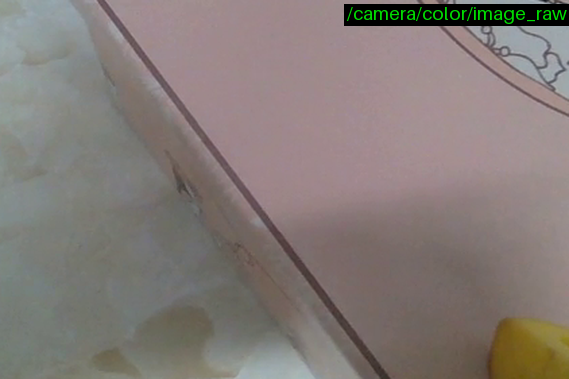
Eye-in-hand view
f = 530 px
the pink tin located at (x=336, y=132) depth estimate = 5 in.
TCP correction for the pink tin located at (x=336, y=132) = 1 in to the right, 1 in up.
